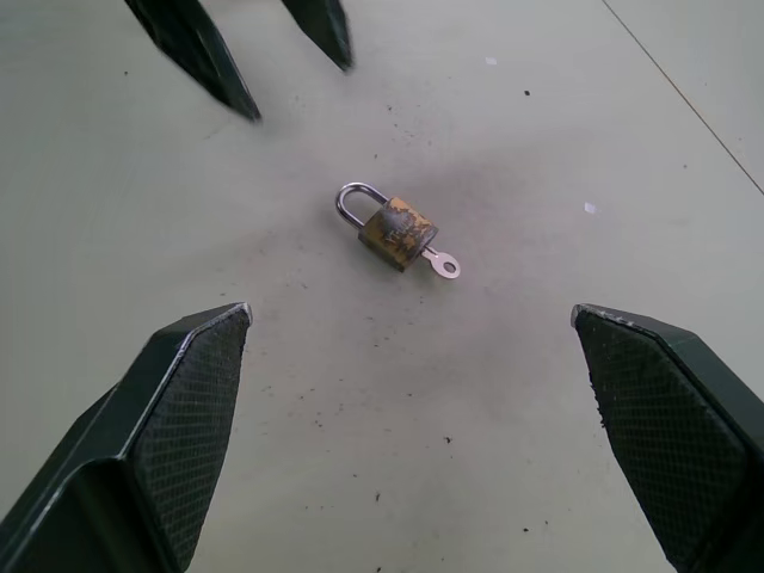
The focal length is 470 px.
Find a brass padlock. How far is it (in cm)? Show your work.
Position in the image: (396, 232)
Edges: (341, 188), (453, 278)
Size in pixels = sqrt((453 - 341)**2 + (278 - 188)**2) = 144 px
Actual size ~ 6.0 cm
Distance = focal length * actual size / size in pixels = 470 * 6.0 / 144 = 19.6 cm
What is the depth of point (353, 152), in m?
0.21
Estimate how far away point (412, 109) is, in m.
0.23
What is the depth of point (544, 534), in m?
0.13
